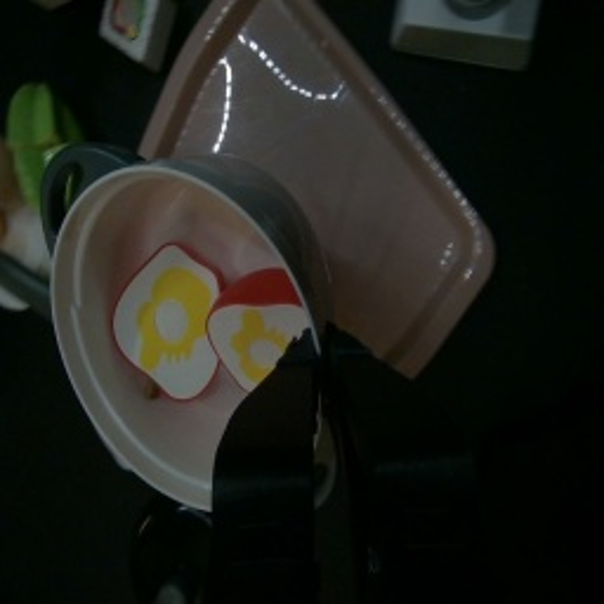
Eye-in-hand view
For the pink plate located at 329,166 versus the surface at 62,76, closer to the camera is the pink plate located at 329,166.
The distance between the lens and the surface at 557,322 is 21.7 centimeters.
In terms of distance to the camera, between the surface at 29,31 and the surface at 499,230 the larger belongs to the surface at 29,31.
